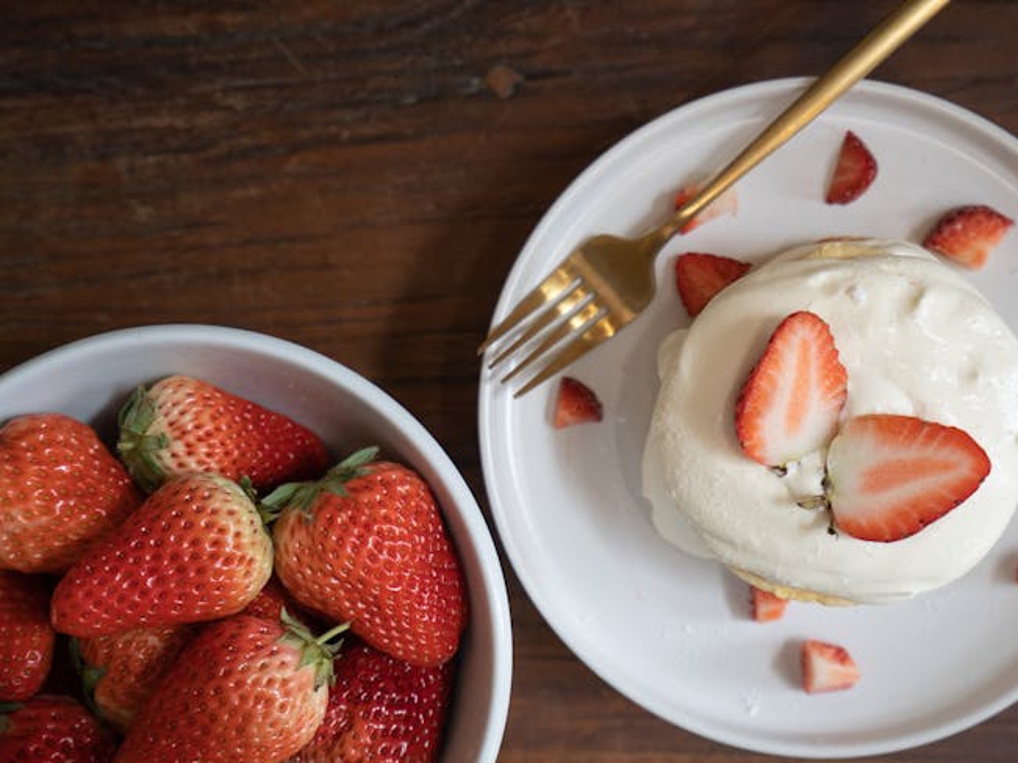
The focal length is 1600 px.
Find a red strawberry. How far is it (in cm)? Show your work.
Position in the image: (169, 562)
Edges: (53, 618), (260, 518)
Apparent size = √((260 − 53)² + (618 − 518)²) = 230 px
True size ≈ 5.1 cm
Distance from the camera = focal length × true size ÷ apparent size = 1600 × 5.1 ÷ 230 = 35.5 cm
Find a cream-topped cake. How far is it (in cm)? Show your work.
Position in the image: (887, 377)
Edges: (655, 524), (1009, 330)
Apparent size = √((1009 − 655)² + (524 − 330)²) = 404 px
True size ≈ 10.2 cm
Distance from the camera = focal length × true size ÷ apparent size = 1600 × 10.2 ÷ 404 = 40.4 cm
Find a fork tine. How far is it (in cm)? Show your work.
Position in the image: (546, 319)
Edges: (488, 366), (585, 290)
Apparent size = √((585 − 488)² + (366 − 290)²) = 123 px
True size ≈ 3.3 cm
Distance from the camera = focal length × true size ÷ apparent size = 1600 × 3.3 ÷ 123 = 42.9 cm
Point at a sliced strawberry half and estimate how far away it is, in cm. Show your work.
Position in the image: (899, 474)
Edges: (828, 491), (985, 455)
Apparent size = √((985 − 828)² + (491 − 455)²) = 161 px
True size ≈ 3.9 cm
Distance from the camera = focal length × true size ÷ apparent size = 1600 × 3.9 ÷ 161 = 38.8 cm
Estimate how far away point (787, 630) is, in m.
0.444
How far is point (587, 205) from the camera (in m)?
0.440
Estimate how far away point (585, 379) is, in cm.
44.2
